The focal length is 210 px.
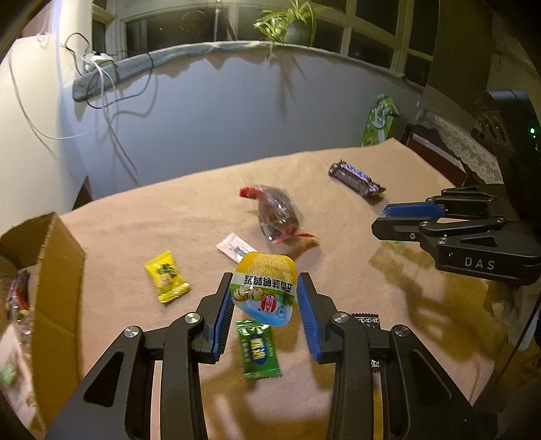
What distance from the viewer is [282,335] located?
135 millimetres

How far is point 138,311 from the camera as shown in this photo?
13.4 centimetres

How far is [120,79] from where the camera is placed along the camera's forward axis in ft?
1.131

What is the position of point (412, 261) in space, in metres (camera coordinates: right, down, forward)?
(0.157, 0.039, 0.182)

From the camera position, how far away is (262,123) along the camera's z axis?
63.5 cm

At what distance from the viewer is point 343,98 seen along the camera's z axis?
65.6 cm

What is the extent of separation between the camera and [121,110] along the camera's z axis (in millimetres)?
415

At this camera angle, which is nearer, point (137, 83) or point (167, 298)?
point (167, 298)

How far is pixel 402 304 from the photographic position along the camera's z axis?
0.150 m

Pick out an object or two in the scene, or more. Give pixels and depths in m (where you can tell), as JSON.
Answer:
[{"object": "small black packet", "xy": [367, 320]}, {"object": "yellow-lidded jelly cup", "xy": [263, 287], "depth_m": 0.106}, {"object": "pink-white sachet", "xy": [233, 247], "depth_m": 0.183}, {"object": "green candy", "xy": [258, 350], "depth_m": 0.124}, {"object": "yellow candy", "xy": [166, 276], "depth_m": 0.151}, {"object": "cardboard box", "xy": [50, 287]}]

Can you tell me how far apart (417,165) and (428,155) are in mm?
491

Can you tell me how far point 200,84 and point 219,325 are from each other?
0.613 metres

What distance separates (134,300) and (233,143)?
0.608 metres

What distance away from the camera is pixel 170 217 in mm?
204

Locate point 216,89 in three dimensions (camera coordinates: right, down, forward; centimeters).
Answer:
(-14.6, -39.4, 49.9)

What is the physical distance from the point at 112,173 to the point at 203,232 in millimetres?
587

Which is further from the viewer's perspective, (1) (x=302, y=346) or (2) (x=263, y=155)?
(2) (x=263, y=155)

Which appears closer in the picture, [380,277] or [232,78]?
[380,277]
